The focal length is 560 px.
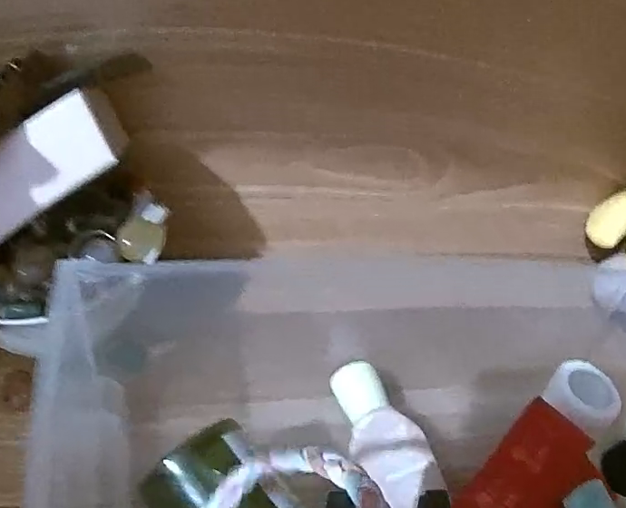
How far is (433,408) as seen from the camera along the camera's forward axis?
0.823ft

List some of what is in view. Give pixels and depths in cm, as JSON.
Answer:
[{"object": "small white bowl", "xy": [4, 318], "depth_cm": 19.5}]

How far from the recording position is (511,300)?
23.5 cm

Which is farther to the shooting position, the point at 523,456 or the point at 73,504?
the point at 523,456

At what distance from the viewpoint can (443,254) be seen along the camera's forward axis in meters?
0.36

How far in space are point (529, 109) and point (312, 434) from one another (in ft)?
0.73

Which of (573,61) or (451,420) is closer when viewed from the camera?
(451,420)

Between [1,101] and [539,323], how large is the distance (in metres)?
0.25

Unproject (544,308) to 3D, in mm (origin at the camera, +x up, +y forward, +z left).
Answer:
(-23, 243, -107)

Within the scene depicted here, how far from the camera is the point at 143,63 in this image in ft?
0.83

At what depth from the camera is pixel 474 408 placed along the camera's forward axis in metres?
0.25

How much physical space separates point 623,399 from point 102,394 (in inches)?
9.57

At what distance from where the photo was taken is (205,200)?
0.995ft

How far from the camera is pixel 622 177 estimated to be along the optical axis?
0.35m

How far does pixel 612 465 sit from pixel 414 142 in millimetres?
208

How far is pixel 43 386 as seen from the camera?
14.0cm

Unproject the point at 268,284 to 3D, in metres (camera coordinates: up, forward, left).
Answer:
(-0.011, 0.201, 0.016)
